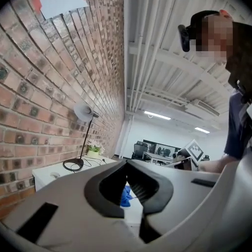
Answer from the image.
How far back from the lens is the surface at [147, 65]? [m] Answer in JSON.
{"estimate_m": 1.28}
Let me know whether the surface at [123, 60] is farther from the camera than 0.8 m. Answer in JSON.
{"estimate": true}
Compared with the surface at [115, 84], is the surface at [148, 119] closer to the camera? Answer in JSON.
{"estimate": false}
